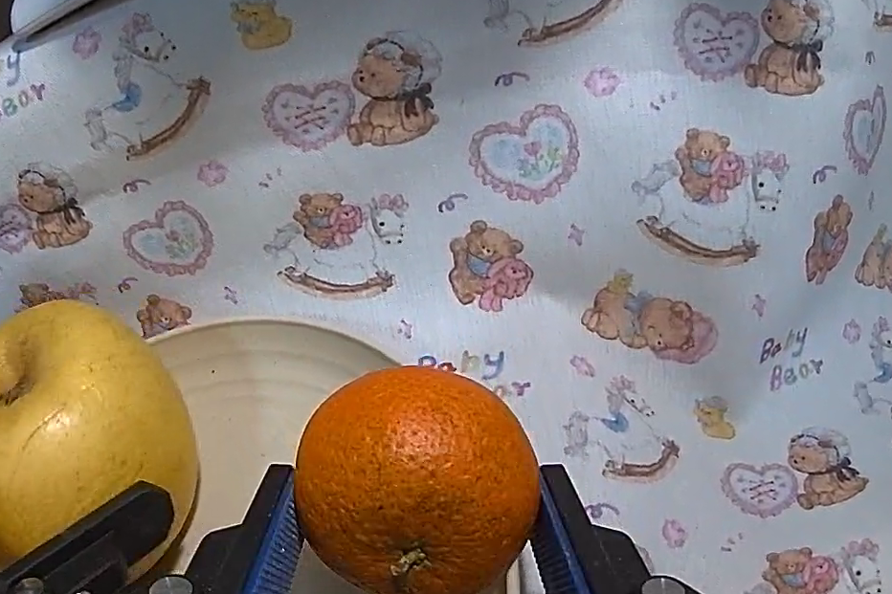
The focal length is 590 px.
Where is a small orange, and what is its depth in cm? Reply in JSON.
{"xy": [413, 469], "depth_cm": 9.9}
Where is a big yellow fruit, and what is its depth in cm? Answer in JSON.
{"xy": [57, 408], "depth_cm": 12.7}
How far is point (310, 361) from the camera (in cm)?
19.1
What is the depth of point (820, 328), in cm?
19.2
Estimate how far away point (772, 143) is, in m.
0.16
